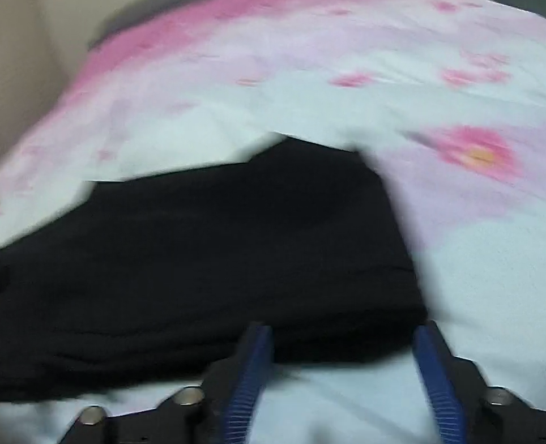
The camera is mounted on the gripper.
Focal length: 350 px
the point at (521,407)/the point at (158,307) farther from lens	the point at (158,307)
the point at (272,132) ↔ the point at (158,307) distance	0.251m
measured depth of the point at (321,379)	0.175m
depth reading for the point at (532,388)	0.129m
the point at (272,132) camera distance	0.404m
